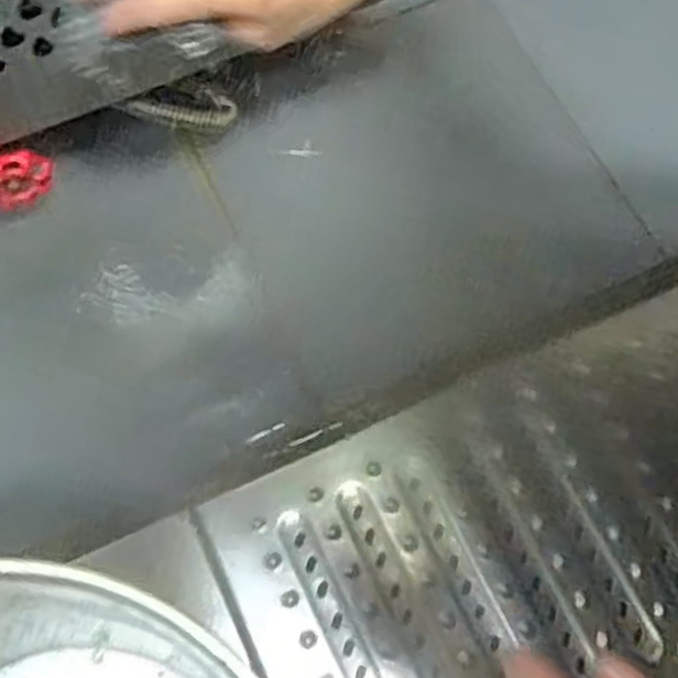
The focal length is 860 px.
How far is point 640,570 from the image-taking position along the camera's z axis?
62.4 cm

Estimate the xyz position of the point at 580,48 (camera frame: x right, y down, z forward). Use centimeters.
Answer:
(19.3, -23.7, 70.0)

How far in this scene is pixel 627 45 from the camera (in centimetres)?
70.0

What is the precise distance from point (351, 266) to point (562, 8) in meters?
0.267

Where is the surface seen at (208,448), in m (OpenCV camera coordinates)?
(-0.103, 0.083, 0.667)

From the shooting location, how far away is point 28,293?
65.5 centimetres

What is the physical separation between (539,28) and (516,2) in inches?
1.10

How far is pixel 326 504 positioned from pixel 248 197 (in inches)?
9.88

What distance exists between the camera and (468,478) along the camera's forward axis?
63.2cm

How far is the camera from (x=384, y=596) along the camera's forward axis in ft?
1.974

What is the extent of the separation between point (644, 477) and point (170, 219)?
40.4 centimetres

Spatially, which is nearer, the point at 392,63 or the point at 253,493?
the point at 253,493

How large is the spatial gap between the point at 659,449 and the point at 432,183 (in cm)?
26.5

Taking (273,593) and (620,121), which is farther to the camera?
(620,121)

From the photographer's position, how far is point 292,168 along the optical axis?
0.690 m

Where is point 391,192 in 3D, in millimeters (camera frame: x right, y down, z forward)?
(41, -123, 706)

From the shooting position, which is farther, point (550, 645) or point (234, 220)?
point (234, 220)

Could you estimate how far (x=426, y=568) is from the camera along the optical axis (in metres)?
0.611

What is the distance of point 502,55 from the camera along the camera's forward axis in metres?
0.701

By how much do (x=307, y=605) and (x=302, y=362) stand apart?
189 mm

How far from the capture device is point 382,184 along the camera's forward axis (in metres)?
0.704
